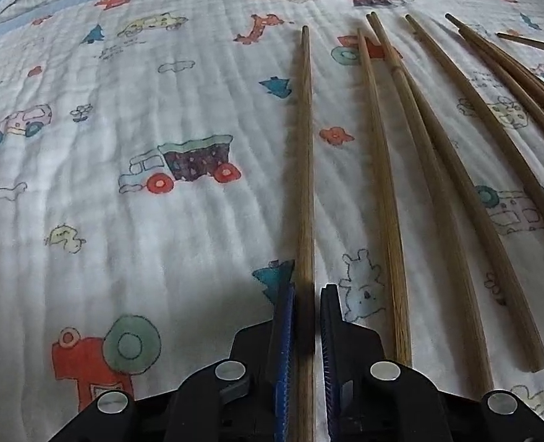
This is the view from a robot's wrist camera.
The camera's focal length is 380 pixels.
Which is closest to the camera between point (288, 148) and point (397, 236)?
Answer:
Point (397, 236).
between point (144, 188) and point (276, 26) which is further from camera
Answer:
Point (276, 26).
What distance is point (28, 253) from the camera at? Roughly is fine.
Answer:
14 cm.
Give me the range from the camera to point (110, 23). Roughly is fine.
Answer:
24 cm.
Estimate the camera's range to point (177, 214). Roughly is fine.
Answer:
15 cm.
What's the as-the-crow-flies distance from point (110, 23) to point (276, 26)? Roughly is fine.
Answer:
13 cm.
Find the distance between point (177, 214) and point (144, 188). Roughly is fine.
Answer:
2 cm.
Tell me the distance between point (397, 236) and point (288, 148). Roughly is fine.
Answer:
6 cm.
